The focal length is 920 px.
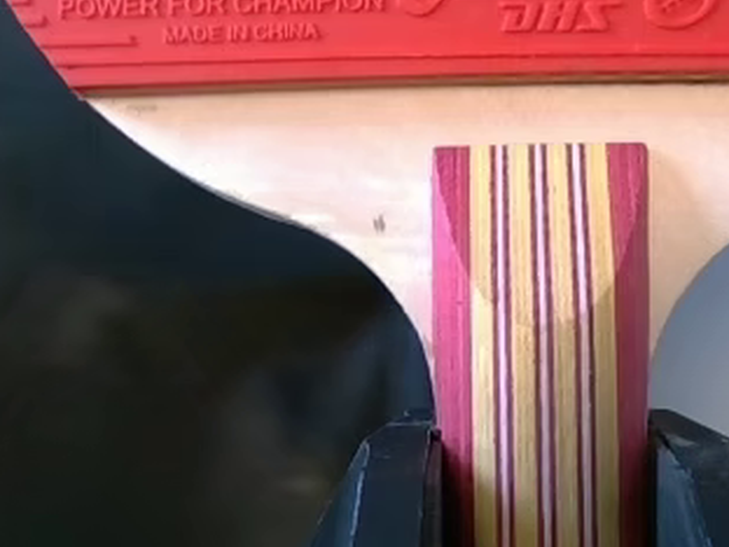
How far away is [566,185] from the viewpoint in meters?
0.106

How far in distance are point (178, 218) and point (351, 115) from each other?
0.096 meters

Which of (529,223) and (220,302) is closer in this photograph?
(529,223)

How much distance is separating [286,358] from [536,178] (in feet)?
0.298

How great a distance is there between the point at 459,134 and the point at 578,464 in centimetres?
4.2

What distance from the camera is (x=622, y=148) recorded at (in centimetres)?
10.6

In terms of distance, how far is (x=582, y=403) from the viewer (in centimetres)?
10.1

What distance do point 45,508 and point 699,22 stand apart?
0.457 ft

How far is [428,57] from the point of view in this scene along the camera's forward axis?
111 mm

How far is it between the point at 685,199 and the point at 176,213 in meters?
0.123

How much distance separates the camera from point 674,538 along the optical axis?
0.092m

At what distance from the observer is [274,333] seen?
188mm

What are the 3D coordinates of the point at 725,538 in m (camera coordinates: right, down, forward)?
(0.035, 0.025, 0.083)

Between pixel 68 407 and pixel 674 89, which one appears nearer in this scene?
pixel 674 89

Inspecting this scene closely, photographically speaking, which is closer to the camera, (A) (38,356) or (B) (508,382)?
(B) (508,382)

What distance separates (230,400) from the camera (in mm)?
182

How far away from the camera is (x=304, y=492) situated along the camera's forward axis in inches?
6.74

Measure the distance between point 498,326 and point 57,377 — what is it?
11.3 centimetres

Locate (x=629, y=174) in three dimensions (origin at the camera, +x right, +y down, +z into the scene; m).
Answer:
(0.031, -0.011, 0.105)

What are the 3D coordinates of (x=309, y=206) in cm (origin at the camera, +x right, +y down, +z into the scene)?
(-0.6, -0.8, 11.5)

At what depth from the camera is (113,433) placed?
18.0 centimetres
